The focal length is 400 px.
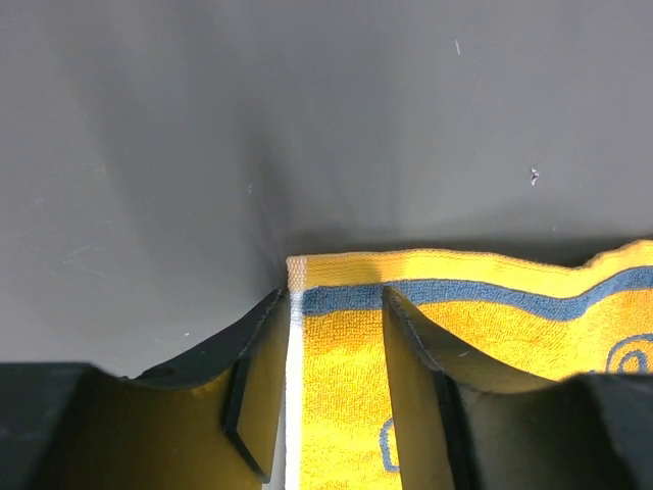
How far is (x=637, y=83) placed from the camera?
140 mm

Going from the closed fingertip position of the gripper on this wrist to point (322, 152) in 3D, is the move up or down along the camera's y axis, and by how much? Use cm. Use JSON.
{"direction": "up", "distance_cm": 4.9}

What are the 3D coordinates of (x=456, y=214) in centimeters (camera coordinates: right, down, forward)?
(4.7, -1.1, 14.8)

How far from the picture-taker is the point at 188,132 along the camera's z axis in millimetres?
115

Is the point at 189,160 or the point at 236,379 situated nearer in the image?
the point at 236,379

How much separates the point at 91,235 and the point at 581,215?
7.14 inches

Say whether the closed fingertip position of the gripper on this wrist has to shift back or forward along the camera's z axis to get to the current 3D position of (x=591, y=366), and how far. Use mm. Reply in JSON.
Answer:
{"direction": "forward", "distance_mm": 50}

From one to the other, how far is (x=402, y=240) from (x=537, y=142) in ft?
0.195

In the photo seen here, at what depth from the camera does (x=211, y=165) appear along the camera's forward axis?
0.121 meters

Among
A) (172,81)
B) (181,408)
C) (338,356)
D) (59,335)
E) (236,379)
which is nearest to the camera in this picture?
(181,408)

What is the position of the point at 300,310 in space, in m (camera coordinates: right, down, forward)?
(-0.012, 0.024, 0.150)

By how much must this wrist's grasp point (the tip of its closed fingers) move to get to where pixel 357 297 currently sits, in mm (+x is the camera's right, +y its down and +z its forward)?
(9, 1, 4)

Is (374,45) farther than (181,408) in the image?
Yes

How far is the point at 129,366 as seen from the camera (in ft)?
0.484

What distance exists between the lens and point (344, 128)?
125 millimetres

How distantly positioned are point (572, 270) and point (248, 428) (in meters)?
0.153

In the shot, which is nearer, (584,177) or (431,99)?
(431,99)

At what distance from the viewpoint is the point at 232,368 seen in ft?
0.248

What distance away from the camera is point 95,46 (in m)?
0.101

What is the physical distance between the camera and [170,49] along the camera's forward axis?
10.5 centimetres

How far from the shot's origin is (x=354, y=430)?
0.182 m

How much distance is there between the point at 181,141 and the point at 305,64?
1.67 inches

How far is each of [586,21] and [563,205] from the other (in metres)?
0.065

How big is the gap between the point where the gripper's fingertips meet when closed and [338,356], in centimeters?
3.0

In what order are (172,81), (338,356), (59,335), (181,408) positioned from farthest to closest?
(338,356)
(59,335)
(172,81)
(181,408)

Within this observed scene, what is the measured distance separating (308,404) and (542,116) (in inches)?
5.73

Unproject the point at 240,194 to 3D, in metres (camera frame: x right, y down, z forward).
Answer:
(-0.029, -0.016, 0.127)
